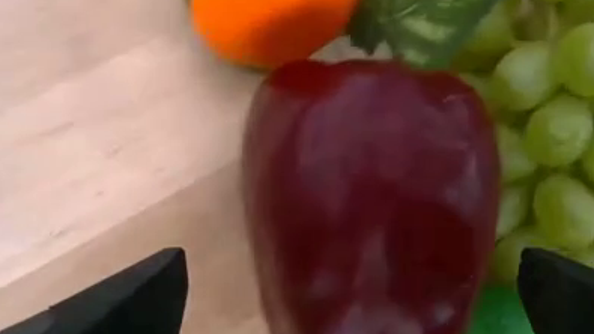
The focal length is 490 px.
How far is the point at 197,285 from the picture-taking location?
0.15 meters

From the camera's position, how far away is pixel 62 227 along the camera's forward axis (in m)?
0.15

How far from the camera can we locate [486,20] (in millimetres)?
134

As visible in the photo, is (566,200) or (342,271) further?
(566,200)

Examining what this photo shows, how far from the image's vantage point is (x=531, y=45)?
0.13 meters

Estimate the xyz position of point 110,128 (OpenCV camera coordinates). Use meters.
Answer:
(-0.058, -0.012, 0.154)

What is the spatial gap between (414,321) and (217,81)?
0.10 meters

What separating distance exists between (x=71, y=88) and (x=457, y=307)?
0.421 feet

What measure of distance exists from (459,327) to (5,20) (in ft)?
0.51

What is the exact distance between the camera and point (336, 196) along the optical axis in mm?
101

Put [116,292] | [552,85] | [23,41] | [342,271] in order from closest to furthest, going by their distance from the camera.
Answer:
[116,292]
[342,271]
[552,85]
[23,41]

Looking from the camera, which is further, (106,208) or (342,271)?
(106,208)

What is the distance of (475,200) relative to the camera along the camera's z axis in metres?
0.10

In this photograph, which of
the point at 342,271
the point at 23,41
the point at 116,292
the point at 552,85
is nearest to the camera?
the point at 116,292

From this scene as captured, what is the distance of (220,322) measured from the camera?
15.5 cm

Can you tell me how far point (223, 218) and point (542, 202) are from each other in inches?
3.79

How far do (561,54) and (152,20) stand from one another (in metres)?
0.12

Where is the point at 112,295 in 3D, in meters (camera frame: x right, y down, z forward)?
(-0.031, 0.021, 0.080)

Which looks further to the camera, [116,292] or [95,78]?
[95,78]

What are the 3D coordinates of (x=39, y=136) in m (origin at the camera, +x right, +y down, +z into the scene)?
(-0.078, -0.009, 0.150)

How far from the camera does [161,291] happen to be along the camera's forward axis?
0.09m

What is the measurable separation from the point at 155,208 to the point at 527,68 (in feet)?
0.38

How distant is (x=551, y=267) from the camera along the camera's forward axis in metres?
0.09
